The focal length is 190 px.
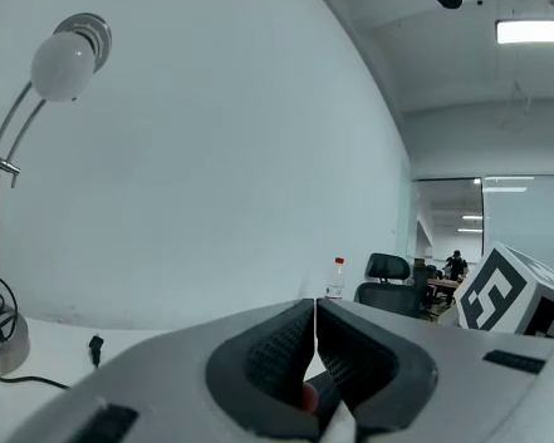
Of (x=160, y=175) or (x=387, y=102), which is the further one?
(x=387, y=102)

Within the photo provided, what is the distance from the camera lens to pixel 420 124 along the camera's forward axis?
6.899 ft

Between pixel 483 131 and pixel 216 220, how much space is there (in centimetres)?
326.0

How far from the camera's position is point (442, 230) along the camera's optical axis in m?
3.34

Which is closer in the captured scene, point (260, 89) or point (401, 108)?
point (260, 89)

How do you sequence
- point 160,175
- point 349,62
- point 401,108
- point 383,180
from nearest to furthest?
point 160,175 < point 349,62 < point 383,180 < point 401,108

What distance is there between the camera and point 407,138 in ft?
7.29

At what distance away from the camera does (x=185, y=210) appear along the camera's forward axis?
0.43 meters

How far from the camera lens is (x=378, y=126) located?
1196mm

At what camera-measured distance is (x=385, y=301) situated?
104.6cm

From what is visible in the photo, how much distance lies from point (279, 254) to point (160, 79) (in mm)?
581

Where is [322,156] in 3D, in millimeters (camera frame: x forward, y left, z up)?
(745, -184, 274)

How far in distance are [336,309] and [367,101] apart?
1.43 meters

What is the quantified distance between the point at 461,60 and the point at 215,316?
10.311 feet

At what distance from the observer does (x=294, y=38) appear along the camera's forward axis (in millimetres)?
582

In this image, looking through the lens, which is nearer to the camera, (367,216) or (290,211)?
(290,211)

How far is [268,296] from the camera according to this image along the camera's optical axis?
1.977 feet

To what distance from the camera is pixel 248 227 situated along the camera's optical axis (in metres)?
0.54

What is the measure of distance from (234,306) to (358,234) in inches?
30.70

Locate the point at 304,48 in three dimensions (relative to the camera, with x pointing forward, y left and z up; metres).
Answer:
(0.624, -0.087, 0.744)

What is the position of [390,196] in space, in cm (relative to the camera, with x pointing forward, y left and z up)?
(141.5, -95.4, 20.8)

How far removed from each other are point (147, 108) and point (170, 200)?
207 millimetres

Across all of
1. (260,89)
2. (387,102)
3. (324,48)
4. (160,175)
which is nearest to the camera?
(160,175)
